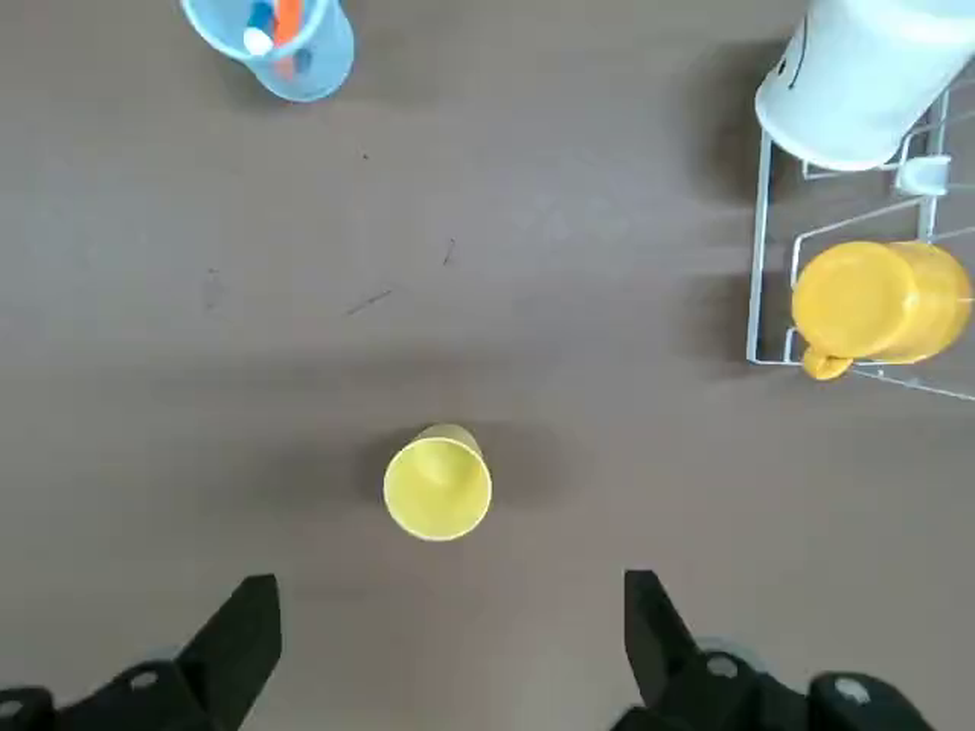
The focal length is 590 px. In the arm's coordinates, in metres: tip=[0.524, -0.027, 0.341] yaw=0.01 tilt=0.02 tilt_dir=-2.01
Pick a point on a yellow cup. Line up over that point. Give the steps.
Yellow cup: at (437, 478)
Going straight down, the gripper lands at: (484, 378)
Gap right in the picture ~ -0.034 m
Gap up in the picture ~ -0.067 m
Picture right, in the arm's axes = (cos(yaw), sin(yaw)) = (cos(0.01), sin(0.01)) = (1.000, 0.010)
Picture up, in the arm's axes = (-sin(yaw), cos(yaw)) = (-0.010, 1.000)
Move = gap right * picture right + gap up * picture up = -0.034 * (1.000, 0.010) + (-0.067) * (-0.010, 1.000) = (-0.033, -0.067) m
New position = tip + move = (0.524, -0.027) + (-0.033, -0.067) = (0.491, -0.094) m
Length of the move = sqrt((-0.033)**2 + (-0.067)**2) = 0.075 m
Lined up to begin with (within 0.02 m)? 0.075 >= 0.02, so no
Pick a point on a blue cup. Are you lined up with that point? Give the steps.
Blue cup: at (310, 67)
Going straight down, the gripper lands at: (484, 378)
Gap right in the picture ~ -0.115 m
Gap up in the picture ~ 0.225 m
Picture right, in the arm's axes = (cos(yaw), sin(yaw)) = (cos(0.01), sin(0.01)) = (1.000, 0.010)
Picture up, in the arm's axes = (-sin(yaw), cos(yaw)) = (-0.010, 1.000)
Move = gap right * picture right + gap up * picture up = -0.115 * (1.000, 0.010) + 0.225 * (-0.010, 1.000) = (-0.117, 0.224) m
New position = tip + move = (0.524, -0.027) + (-0.117, 0.224) = (0.407, 0.197) m
Length of the move = sqrt((-0.117)**2 + 0.224**2) = 0.253 m
Lined up (within 0.02 m)? 0.253 >= 0.02, so no
